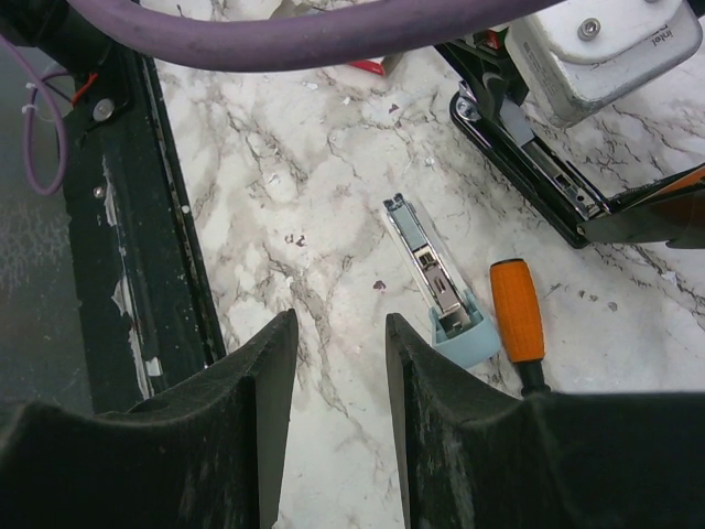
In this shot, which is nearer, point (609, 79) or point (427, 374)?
point (427, 374)

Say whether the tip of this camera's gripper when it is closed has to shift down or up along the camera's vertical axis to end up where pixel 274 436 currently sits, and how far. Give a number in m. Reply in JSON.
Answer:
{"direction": "down", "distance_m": 0.024}

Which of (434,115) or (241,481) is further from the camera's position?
(434,115)

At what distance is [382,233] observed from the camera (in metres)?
0.337

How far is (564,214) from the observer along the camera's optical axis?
0.279m

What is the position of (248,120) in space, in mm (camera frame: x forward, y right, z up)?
(414, -103, 141)

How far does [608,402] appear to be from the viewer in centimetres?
3.4

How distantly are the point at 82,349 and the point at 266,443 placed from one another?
390 millimetres

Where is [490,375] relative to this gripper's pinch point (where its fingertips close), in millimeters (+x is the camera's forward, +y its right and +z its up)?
(136, 95, -52)

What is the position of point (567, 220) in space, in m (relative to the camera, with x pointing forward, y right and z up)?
(0.279, 0.138, 0.030)

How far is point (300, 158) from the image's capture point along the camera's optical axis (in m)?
0.382

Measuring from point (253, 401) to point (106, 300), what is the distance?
389 mm

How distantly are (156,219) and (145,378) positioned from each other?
0.494 feet

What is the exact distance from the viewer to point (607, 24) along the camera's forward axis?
4.78 inches

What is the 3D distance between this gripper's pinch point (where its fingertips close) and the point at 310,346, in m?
0.190

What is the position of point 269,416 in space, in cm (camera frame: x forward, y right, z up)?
(10.5, -2.1, -3.6)

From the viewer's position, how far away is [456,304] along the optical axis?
257 mm

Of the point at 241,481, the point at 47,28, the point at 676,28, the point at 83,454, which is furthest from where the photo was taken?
the point at 47,28

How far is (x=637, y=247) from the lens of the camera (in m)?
0.275

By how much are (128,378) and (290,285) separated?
0.172 metres

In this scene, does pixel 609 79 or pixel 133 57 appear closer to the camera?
pixel 609 79

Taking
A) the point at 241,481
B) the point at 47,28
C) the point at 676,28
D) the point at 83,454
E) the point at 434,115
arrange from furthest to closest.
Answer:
1. the point at 47,28
2. the point at 434,115
3. the point at 676,28
4. the point at 241,481
5. the point at 83,454

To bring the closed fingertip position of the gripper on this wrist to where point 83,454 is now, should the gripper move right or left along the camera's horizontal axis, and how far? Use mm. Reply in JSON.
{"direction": "left", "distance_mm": 20}

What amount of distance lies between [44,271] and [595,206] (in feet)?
1.687

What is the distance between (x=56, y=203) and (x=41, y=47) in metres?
0.166

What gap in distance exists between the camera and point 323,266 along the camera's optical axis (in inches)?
13.65

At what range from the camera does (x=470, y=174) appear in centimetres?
32.5
